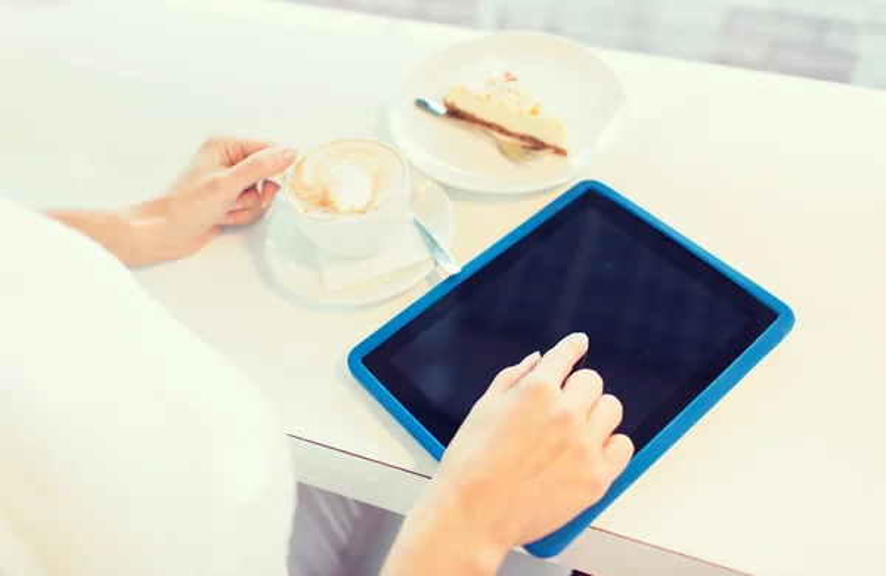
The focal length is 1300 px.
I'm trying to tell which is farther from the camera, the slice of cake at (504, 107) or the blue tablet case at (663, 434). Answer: the slice of cake
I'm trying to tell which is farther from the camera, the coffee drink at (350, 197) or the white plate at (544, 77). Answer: the white plate
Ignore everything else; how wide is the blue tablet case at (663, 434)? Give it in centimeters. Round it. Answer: 22 cm
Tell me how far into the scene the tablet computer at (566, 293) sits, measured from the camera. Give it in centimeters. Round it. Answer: 95 cm
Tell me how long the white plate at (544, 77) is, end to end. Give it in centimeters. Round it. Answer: 20 cm
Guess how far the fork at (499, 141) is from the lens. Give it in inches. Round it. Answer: 42 in
